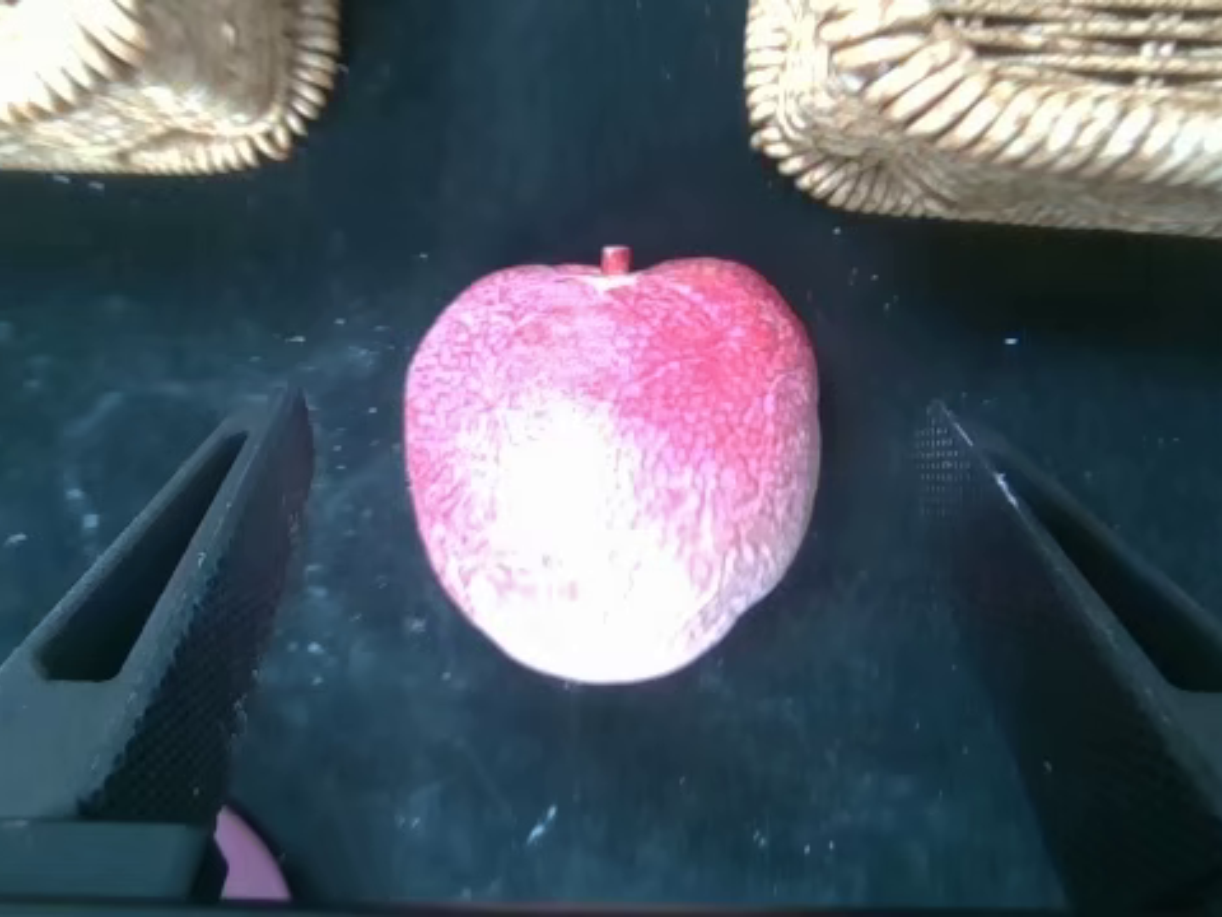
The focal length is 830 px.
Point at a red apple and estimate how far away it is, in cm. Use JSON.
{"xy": [612, 385], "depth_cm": 10.7}
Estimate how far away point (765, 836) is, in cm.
18.6
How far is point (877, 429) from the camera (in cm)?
16.4
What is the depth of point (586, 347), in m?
0.109
